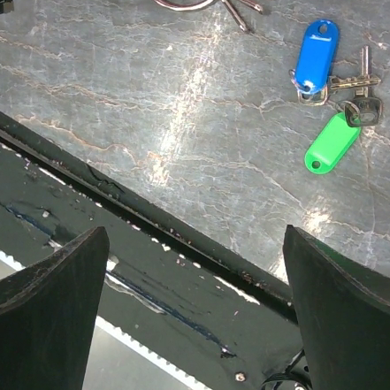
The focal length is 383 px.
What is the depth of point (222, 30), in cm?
27.5
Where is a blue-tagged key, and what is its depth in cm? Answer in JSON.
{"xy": [316, 56], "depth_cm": 25.4}
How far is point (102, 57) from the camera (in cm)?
31.1
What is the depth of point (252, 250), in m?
0.316
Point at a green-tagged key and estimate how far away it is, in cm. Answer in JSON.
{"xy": [332, 143], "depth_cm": 26.8}
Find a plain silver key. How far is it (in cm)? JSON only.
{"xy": [356, 82], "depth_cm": 25.2}
